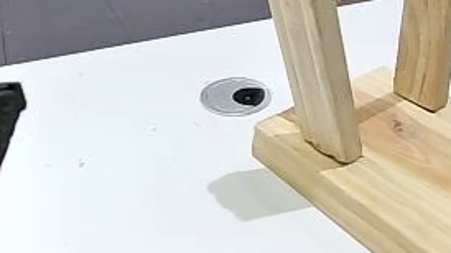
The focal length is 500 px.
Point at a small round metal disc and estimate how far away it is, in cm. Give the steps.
Pixel: (229, 96)
Opposite edges: (201, 96), (269, 96)
Size in the image = 269 − 201 = 68 px
Real size ≈ 5.7 cm
Distance = focal length × real size ÷ size in the image = 500 × 5.7 ÷ 68 = 41.9 cm
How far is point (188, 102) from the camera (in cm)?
41.2
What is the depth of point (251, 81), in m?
0.446
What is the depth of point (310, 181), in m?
0.309
